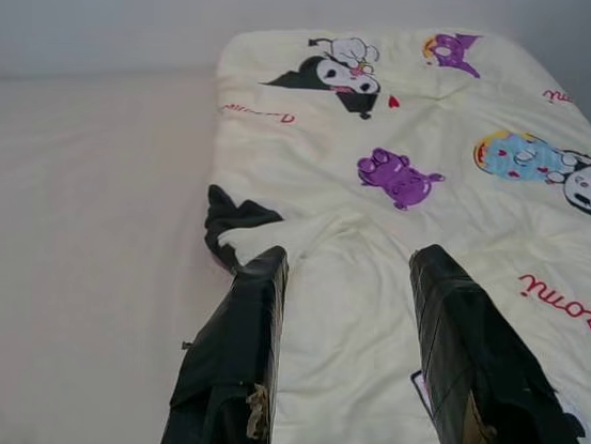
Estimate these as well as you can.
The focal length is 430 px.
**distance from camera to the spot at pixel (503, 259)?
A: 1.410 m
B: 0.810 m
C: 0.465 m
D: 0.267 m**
C

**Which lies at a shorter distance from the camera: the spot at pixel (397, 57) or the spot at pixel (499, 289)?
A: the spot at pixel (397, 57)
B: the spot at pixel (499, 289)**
B

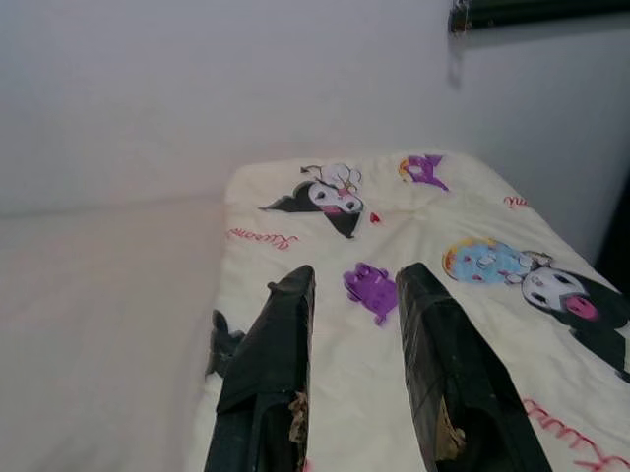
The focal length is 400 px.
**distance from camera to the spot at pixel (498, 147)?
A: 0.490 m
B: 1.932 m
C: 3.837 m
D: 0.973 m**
D

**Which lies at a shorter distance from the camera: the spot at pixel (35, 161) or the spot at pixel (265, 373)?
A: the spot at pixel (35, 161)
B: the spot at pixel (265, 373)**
B

